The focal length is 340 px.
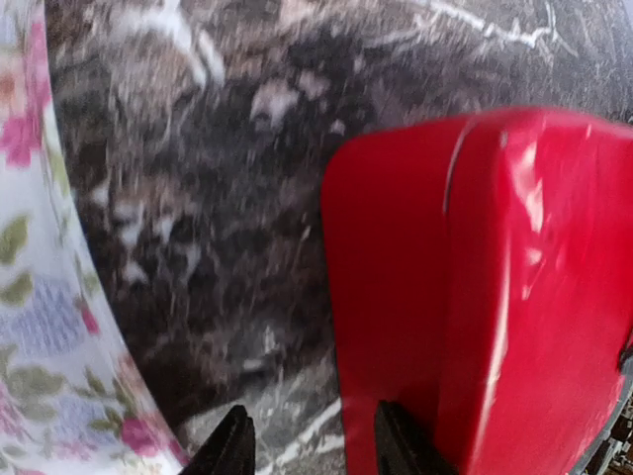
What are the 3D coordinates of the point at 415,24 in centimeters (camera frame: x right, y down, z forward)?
(4.3, -8.5, 11.2)

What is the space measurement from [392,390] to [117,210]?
0.092 m

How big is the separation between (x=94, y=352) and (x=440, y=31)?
172 mm

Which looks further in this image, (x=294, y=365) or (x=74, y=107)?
(x=294, y=365)

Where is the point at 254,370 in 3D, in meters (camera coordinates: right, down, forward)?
(-0.017, 0.043, 0.105)

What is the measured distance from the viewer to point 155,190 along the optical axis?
85 millimetres

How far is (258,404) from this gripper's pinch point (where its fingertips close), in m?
0.025

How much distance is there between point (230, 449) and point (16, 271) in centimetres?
7.3

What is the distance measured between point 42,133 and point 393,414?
0.117m

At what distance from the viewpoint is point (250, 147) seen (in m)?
0.095

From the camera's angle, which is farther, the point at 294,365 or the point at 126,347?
the point at 294,365

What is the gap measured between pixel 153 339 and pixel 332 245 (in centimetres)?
6.1

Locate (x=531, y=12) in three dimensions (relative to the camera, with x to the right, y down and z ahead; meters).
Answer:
(0.139, -0.141, 0.146)

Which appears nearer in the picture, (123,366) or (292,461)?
(123,366)

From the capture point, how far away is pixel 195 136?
88 mm

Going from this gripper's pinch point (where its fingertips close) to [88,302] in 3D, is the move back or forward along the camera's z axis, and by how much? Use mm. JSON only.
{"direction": "back", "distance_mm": 19}

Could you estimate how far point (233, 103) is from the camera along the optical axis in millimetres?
90

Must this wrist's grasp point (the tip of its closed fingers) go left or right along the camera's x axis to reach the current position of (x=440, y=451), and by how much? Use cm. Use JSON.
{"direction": "right", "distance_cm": 3.0}

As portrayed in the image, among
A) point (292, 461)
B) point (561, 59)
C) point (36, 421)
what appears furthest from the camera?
point (561, 59)

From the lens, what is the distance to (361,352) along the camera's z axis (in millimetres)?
101

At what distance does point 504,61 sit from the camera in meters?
0.137

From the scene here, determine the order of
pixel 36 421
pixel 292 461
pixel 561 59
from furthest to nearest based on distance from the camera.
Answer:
pixel 561 59, pixel 292 461, pixel 36 421

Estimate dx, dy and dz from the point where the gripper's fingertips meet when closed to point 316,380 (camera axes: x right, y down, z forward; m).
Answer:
(0.001, -0.003, 0.023)

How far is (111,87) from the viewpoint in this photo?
0.075 m

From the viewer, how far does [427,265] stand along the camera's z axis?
7.2cm

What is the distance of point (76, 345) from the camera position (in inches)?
3.05
